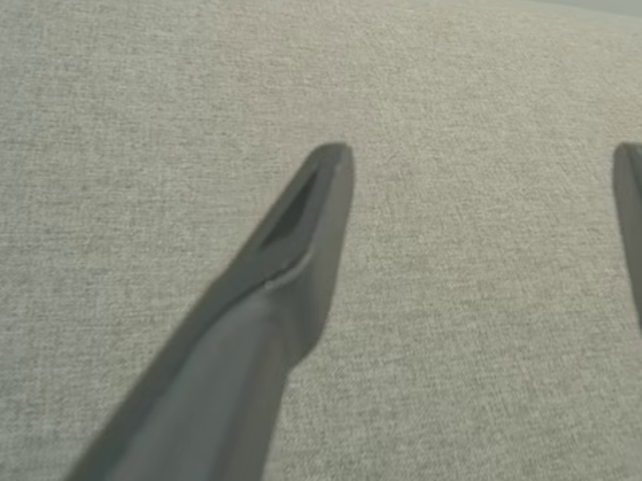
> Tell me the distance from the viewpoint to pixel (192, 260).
216 mm.
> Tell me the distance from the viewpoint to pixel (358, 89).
292 mm.
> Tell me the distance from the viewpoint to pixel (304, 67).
296 mm.
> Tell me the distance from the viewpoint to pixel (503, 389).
202 mm.
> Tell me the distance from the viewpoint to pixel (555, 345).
215 mm.
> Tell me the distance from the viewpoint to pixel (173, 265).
214 mm.
